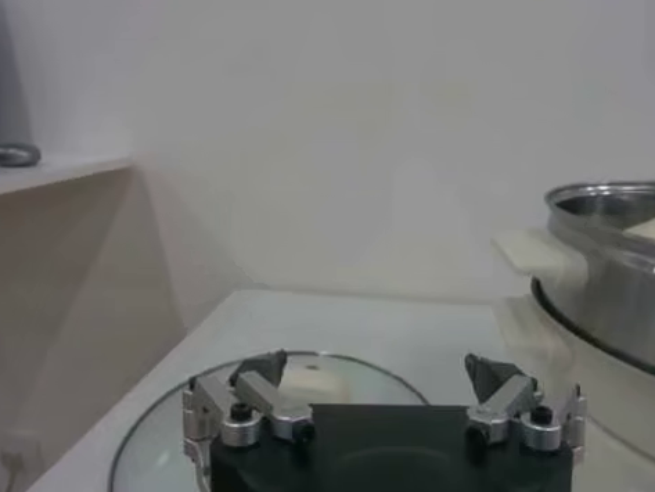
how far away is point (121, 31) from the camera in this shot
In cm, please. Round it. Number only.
70
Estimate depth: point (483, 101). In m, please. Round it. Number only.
0.60
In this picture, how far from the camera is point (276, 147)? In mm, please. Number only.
681
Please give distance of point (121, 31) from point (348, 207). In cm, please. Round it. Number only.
42
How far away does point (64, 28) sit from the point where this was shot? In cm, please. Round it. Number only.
72
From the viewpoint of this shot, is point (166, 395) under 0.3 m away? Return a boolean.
False
